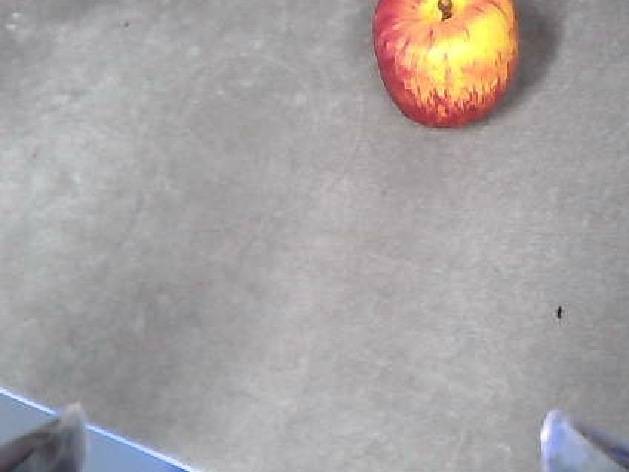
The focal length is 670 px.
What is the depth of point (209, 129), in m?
0.411
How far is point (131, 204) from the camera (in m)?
0.413
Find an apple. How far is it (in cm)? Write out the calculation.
Position in the image: (445, 17)
Edge pixels: (376, 59), (516, 24)
Apparent size = √((516 − 376)² + (59 − 24)²) = 144 px
Physical size ≈ 6.6 cm
Distance = focal length × physical size / apparent size = 670 × 6.6 / 144 = 30.7 cm
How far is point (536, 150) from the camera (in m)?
0.342
